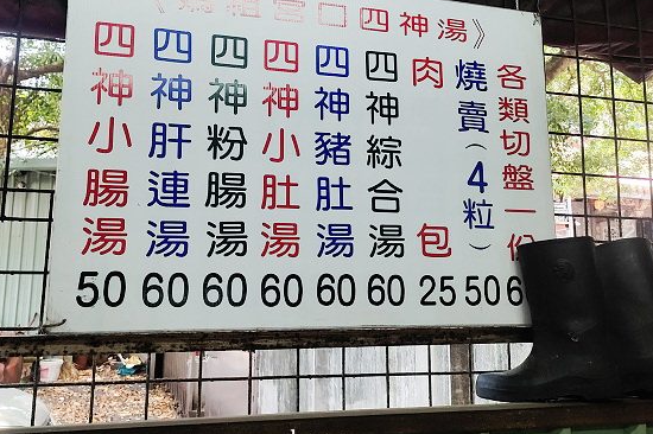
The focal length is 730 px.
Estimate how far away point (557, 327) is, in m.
1.451
